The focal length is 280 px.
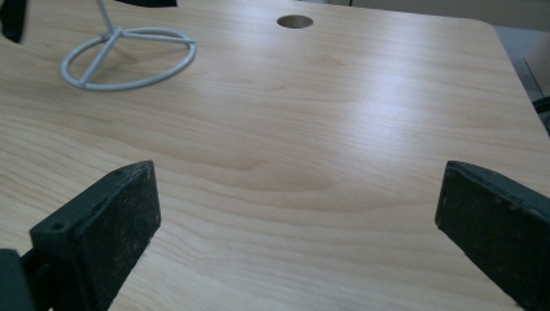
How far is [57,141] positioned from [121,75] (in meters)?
0.10

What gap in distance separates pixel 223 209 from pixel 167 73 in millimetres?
170

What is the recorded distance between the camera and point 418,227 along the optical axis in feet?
0.54

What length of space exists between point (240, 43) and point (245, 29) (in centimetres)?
4.3

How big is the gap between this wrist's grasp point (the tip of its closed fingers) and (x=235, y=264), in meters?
0.07

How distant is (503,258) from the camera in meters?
0.07

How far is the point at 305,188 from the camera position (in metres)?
0.18

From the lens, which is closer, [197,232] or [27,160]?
[197,232]

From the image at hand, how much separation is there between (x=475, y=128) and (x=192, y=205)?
223 mm

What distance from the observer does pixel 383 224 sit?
0.542 feet

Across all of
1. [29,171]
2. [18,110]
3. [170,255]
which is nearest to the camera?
[170,255]

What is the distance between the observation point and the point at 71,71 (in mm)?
289

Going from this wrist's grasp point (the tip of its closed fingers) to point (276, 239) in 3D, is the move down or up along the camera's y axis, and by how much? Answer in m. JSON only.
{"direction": "down", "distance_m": 0.041}

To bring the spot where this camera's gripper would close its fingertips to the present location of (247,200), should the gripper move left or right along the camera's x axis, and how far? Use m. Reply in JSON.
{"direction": "left", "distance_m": 0.026}

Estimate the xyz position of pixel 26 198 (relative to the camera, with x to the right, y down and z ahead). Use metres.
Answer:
(-0.158, 0.028, 0.178)

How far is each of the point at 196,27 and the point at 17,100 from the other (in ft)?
0.68

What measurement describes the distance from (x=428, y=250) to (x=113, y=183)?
0.16m

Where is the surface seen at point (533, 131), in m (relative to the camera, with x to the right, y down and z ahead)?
(0.206, -0.019, 0.223)

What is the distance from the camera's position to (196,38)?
34.3 cm

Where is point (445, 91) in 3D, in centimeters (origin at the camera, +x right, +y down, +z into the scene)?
(15.9, -5.9, 26.0)

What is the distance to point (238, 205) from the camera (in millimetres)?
175

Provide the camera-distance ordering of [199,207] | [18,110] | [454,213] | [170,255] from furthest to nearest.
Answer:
1. [18,110]
2. [199,207]
3. [170,255]
4. [454,213]

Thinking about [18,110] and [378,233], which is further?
[18,110]

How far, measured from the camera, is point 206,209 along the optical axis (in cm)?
17.3

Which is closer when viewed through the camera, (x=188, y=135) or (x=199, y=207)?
(x=199, y=207)

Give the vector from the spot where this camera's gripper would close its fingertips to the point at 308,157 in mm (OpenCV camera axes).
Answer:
(15, -5, 90)

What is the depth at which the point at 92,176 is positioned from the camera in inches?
7.49
